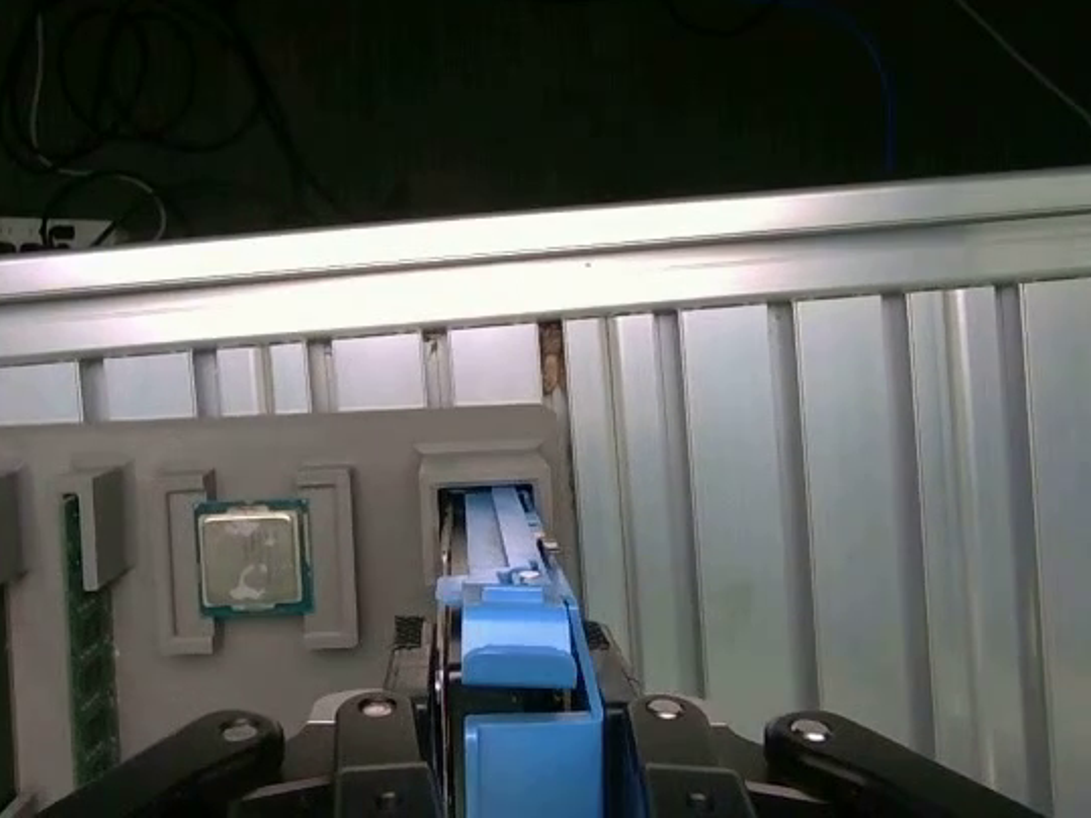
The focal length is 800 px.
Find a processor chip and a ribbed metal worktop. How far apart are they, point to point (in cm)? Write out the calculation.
Processor chip: pixel (252, 559), depth: about 25.7 cm
Ribbed metal worktop: pixel (784, 456), depth: about 27.8 cm
Difference across the image: about 18.2 cm
Depth difference = 27.8 - 25.7 = 2.1 cm
Distance = sqrt(difference across the image^2 + depth difference^2) = sqrt(18.2^2 + 2.1^2) = 18.3 cm
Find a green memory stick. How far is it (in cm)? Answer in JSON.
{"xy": [88, 699], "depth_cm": 25.1}
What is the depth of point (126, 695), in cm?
26.9
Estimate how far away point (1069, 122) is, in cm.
111.0
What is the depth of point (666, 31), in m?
1.100
